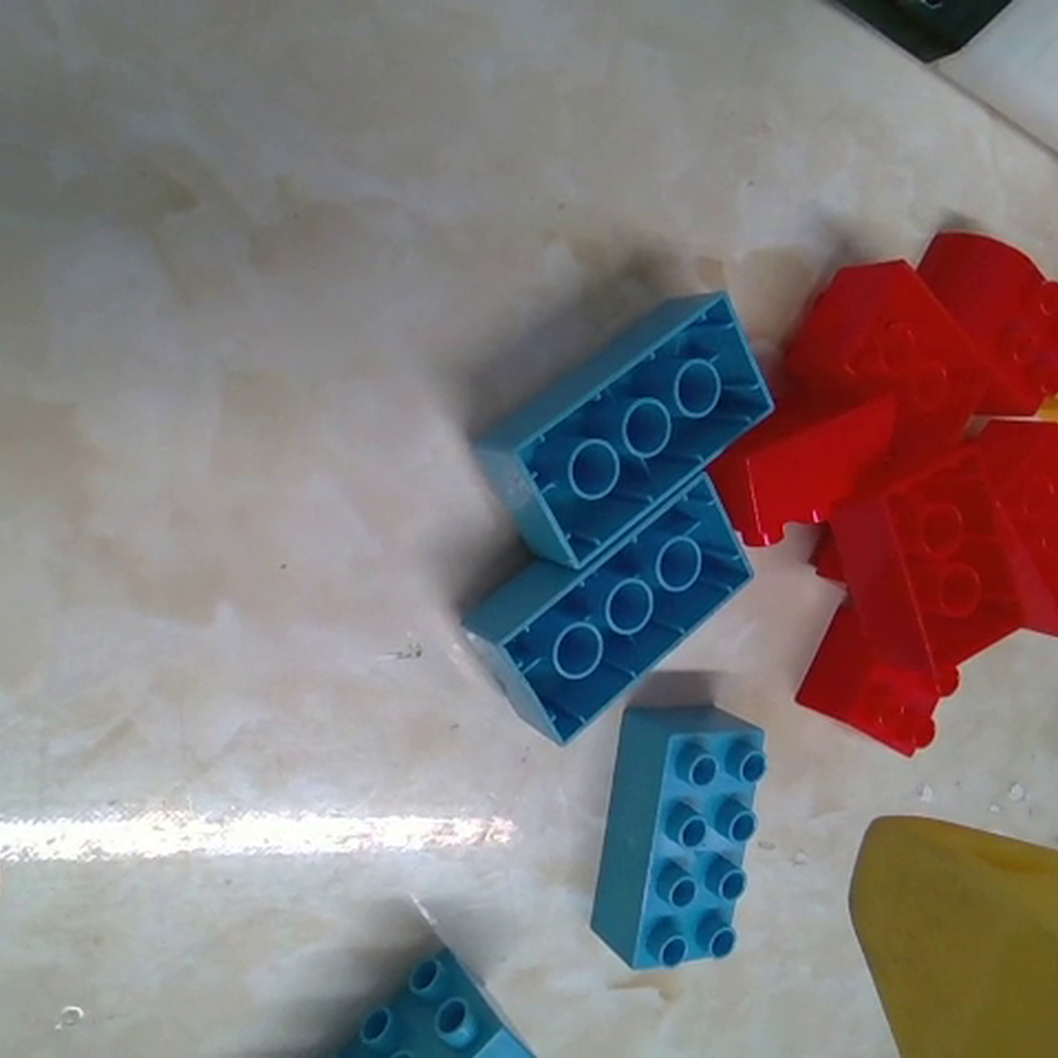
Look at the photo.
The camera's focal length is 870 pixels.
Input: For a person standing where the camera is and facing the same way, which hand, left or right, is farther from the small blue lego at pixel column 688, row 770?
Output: left
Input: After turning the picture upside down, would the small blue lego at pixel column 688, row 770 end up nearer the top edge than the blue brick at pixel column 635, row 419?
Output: yes
